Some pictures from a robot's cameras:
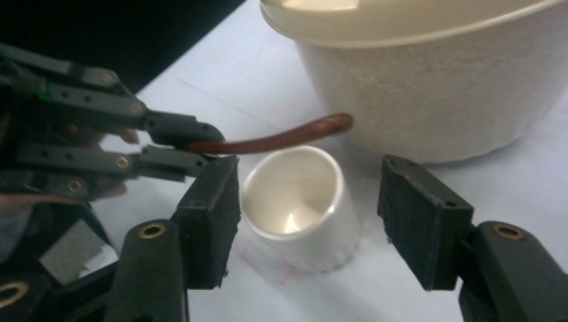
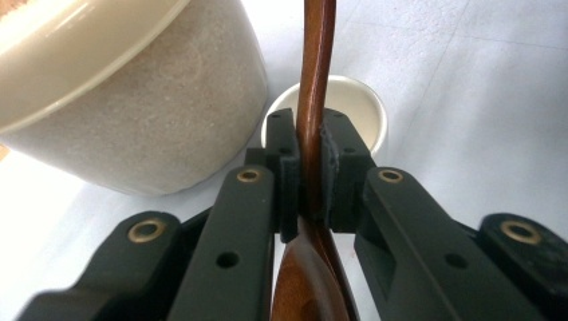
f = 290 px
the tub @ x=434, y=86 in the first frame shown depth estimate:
14.4 centimetres
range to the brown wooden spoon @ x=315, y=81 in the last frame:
9.4 centimetres
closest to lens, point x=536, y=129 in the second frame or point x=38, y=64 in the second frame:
point x=38, y=64 in the second frame
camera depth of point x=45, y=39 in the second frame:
9.8 centimetres
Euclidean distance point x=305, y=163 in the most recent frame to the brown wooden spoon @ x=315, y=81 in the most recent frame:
2.7 centimetres
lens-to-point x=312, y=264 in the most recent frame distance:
8.8 centimetres
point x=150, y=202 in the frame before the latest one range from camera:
31.3 centimetres
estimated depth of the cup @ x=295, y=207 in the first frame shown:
22.2 centimetres
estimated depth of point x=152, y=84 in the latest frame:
13.8 centimetres
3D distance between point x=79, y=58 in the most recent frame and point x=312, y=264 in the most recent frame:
10.9 centimetres
